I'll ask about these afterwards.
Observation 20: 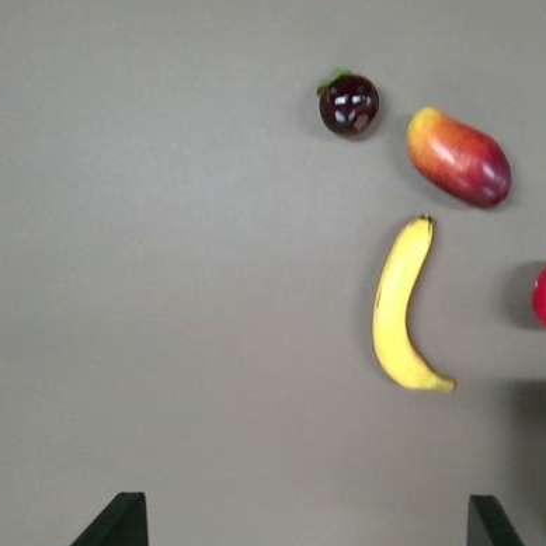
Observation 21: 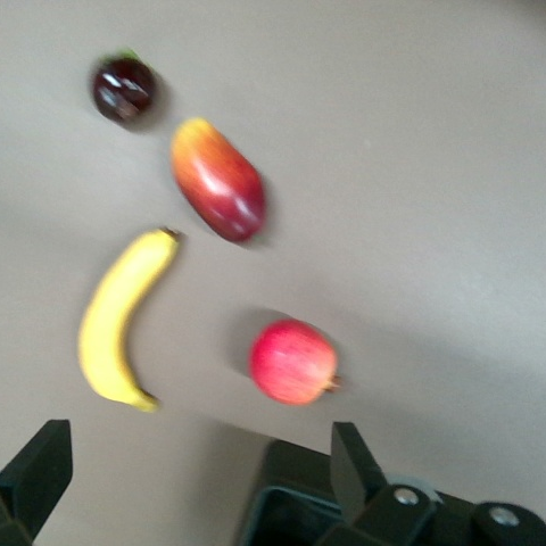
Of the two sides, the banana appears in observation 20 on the right.
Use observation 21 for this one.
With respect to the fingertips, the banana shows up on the left side of the frame.
